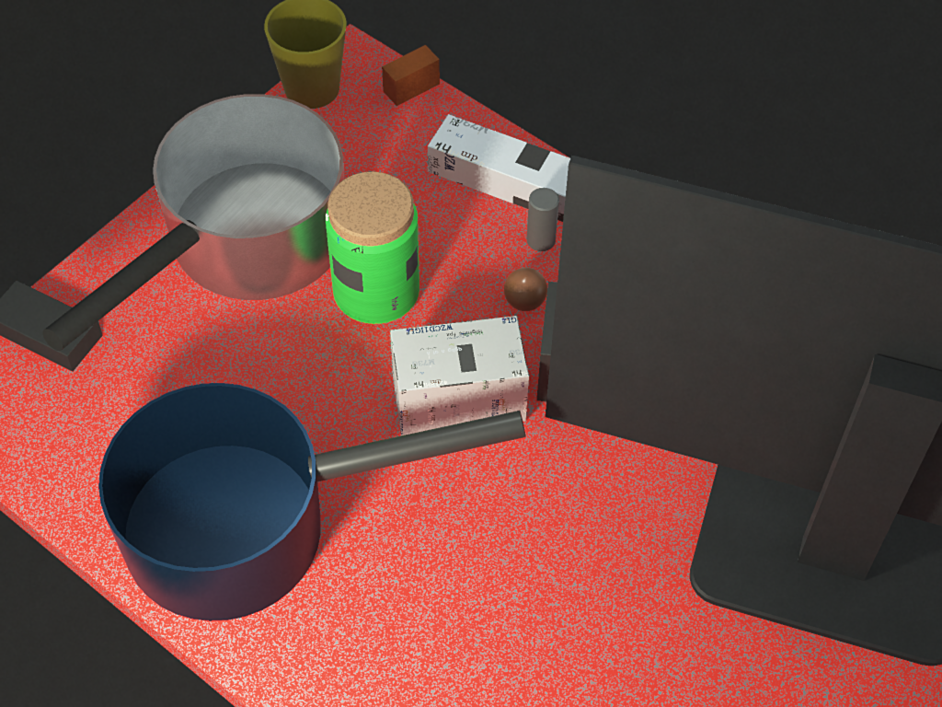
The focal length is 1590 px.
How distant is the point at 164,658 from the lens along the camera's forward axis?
6.873 ft

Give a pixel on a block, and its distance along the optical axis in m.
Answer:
(410, 75), 1.575 m

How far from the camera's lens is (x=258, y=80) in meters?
2.677

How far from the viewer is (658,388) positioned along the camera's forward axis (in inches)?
47.75

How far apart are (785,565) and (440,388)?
31.9 centimetres

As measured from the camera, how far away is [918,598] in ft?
4.228

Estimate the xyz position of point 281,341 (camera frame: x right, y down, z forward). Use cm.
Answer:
(-17.1, -1.0, 143.5)

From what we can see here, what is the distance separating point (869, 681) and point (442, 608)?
0.345 metres

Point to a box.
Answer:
[458, 373]

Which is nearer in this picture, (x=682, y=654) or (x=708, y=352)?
(x=708, y=352)

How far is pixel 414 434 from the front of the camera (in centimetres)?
125.6

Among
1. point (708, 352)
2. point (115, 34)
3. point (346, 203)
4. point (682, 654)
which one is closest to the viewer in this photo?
point (708, 352)

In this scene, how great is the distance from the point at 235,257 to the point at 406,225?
0.536 feet

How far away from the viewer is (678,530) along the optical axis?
1.332 metres

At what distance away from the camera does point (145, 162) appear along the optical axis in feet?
8.442

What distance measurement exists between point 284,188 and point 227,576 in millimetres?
455

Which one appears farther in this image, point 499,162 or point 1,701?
point 1,701

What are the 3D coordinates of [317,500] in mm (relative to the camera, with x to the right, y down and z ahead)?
(-123, 118, 1281)

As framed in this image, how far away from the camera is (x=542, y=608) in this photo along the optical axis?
1292 mm
